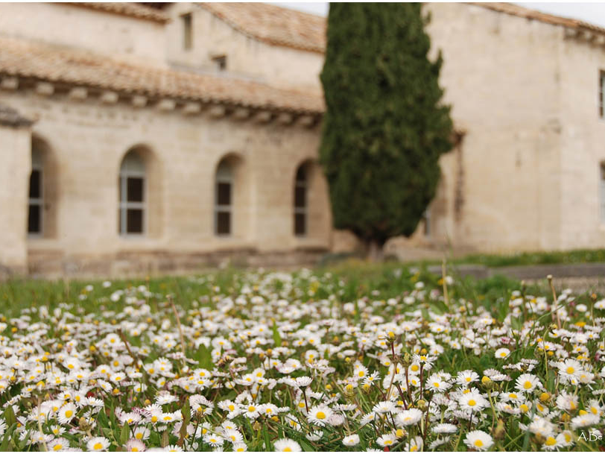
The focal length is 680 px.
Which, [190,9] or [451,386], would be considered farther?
[190,9]

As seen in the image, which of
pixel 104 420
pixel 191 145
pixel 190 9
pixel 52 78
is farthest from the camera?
pixel 190 9

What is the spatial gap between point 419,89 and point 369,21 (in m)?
1.94

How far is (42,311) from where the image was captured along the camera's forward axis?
557 cm

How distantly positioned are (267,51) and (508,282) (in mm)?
14102

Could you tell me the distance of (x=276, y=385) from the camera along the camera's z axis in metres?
3.44

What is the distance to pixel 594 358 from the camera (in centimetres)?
325

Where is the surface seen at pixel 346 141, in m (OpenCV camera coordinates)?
(0.98, -1.94, 15.31)

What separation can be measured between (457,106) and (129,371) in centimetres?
1801

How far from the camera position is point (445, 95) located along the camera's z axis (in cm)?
2030

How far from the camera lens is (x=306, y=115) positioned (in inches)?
656

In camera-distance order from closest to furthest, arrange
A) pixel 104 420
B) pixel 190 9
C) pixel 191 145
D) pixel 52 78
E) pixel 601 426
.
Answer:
pixel 601 426 → pixel 104 420 → pixel 52 78 → pixel 191 145 → pixel 190 9

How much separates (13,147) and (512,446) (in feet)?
36.5

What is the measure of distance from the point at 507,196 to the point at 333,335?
15.9 metres

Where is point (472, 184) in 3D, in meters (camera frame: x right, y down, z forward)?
(4.97, -1.24, 19.84)

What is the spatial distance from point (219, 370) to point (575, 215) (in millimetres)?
17113

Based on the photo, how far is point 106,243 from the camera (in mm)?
13776

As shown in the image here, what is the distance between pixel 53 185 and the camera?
13.2 m

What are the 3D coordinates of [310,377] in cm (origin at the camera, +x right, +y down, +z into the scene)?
(3, 67, 302)

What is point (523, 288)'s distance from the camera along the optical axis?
433 cm

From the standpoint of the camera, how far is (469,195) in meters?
19.9

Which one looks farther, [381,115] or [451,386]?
[381,115]

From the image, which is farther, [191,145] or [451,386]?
[191,145]
